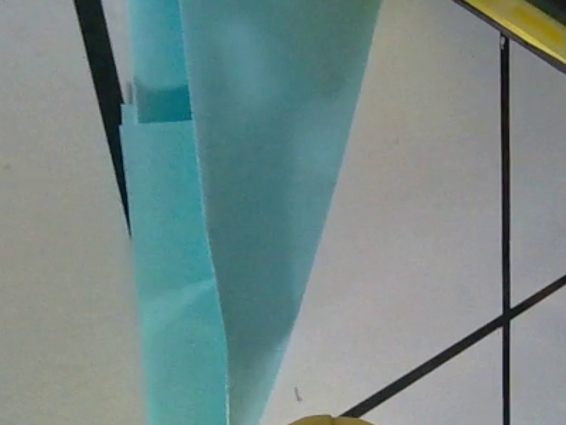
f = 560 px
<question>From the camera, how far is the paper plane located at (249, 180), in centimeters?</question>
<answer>9.9 centimeters</answer>
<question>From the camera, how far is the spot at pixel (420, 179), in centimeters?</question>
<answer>13.0 centimeters</answer>
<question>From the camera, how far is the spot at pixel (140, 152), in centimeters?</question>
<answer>9.1 centimeters</answer>
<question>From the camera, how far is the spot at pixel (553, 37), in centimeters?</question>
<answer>8.1 centimeters</answer>
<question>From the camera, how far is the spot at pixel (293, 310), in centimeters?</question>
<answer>11.3 centimeters</answer>
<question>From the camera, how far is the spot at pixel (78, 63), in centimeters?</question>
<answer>8.4 centimeters</answer>
